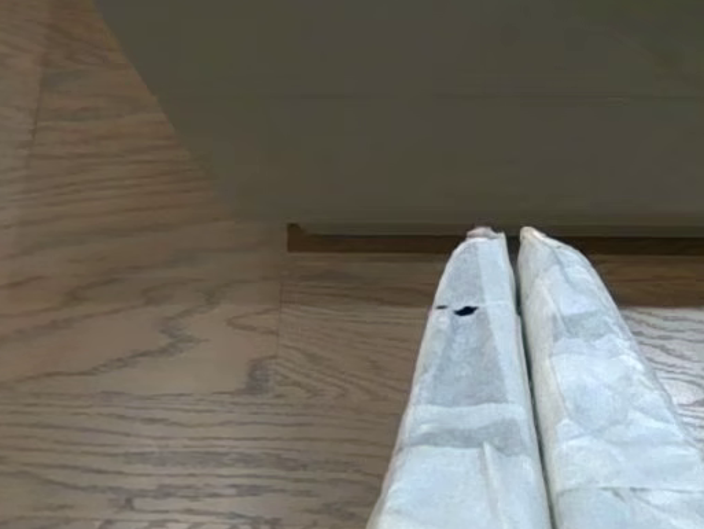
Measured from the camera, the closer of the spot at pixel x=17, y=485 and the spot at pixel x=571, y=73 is the spot at pixel x=571, y=73.
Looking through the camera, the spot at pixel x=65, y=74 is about 1132 mm away.
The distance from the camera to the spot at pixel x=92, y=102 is 1115 mm.
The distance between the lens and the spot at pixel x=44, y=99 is 1122 mm.
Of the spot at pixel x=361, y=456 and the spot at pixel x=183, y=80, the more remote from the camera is the spot at pixel x=361, y=456.
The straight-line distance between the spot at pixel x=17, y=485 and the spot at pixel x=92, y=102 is 453 mm.
